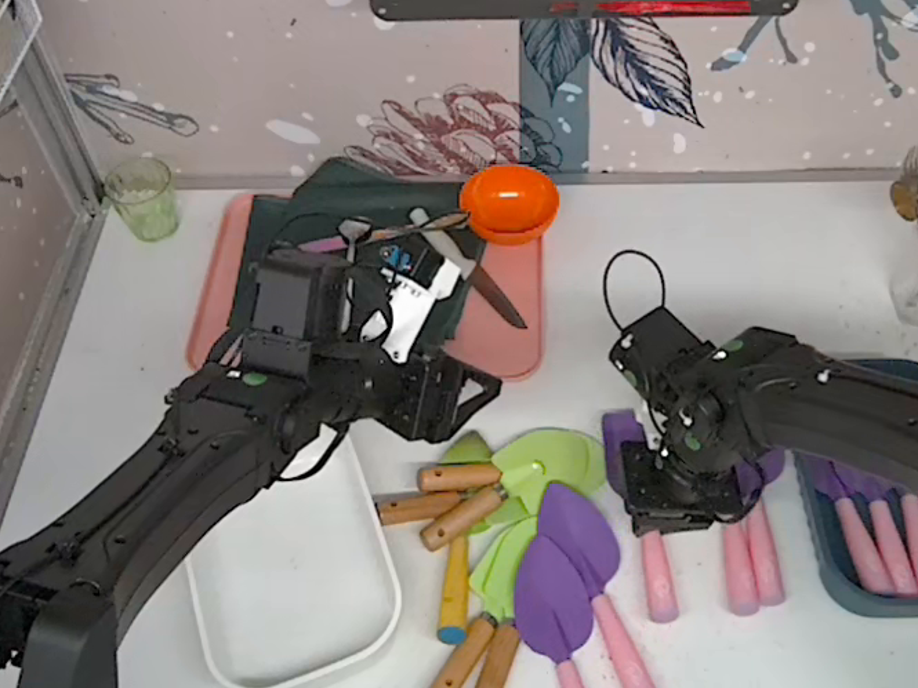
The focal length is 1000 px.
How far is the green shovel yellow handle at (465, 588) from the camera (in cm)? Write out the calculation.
True size ≈ 9.5 cm
Endpoints: (465, 535), (465, 641)
Size in the image = 641 - 535 = 106 px
Depth = focal length × true size / size in the image = 1000 × 9.5 / 106 = 89.6 cm
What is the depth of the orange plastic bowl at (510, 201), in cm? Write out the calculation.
True size ≈ 11.9 cm
Endpoints: (457, 201), (562, 201)
Size in the image = 562 - 457 = 105 px
Depth = focal length × true size / size in the image = 1000 × 11.9 / 105 = 113.3 cm
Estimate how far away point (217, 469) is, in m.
0.57
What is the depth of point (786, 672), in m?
0.87
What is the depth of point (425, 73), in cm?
118.0
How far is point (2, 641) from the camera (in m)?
0.48
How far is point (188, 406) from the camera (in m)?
0.62
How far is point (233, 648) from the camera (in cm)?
86.9
